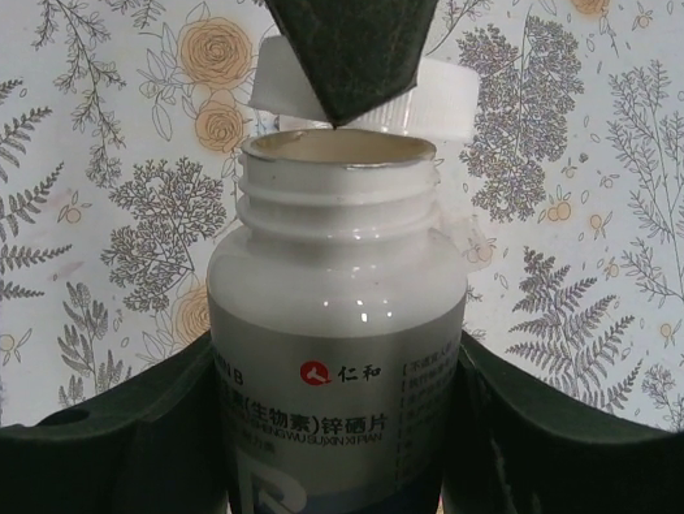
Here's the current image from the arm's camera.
In this image, the depth of point column 366, row 262 is roughly 8 centimeters.
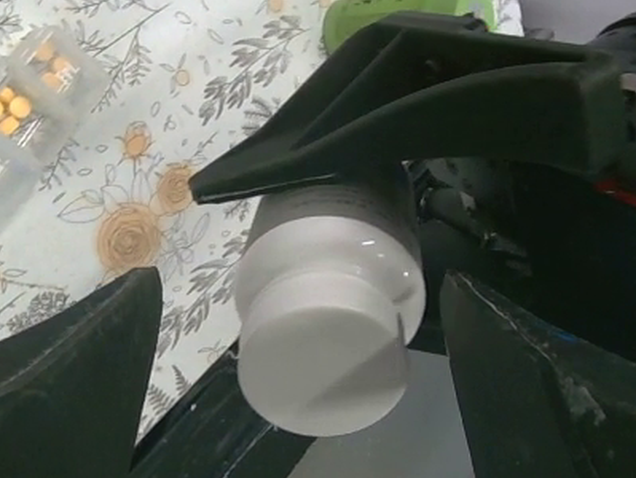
In this image, the depth of point column 24, row 228 is roughly 30 centimeters.
